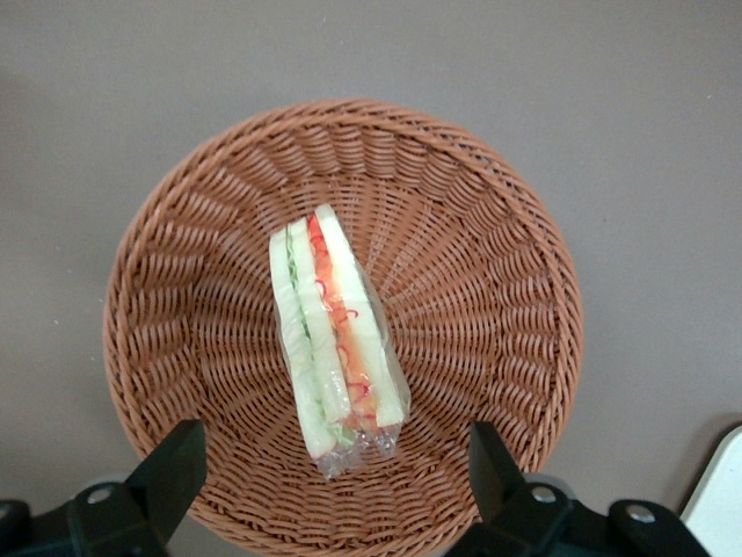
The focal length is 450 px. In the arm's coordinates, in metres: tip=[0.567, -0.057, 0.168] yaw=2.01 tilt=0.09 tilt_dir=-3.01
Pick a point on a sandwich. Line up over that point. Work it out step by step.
Sandwich: pixel (335, 341)
Where the gripper would land: (344, 392)
Gap right in the image ≈ -0.004 m
Gap up in the image ≈ 0.020 m
Image right, in the arm's axes = (cos(yaw), sin(yaw)) = (cos(2.01), sin(2.01)) = (-0.425, 0.905)
Image up, in the arm's axes = (-sin(yaw), cos(yaw)) = (-0.905, -0.425)
Move = gap right × image right + gap up × image up = -0.004 × (-0.425, 0.905) + 0.020 × (-0.905, -0.425) = (-0.016, -0.012) m
Goal = tip + move = (0.567, -0.057) + (-0.016, -0.012) = (0.551, -0.069) m
Distance to move = √((-0.016)² + (-0.012)²) = 0.02000 m
Lined up to begin with (within 0.02 m)? 0.02000 ≥ 0.02, so no
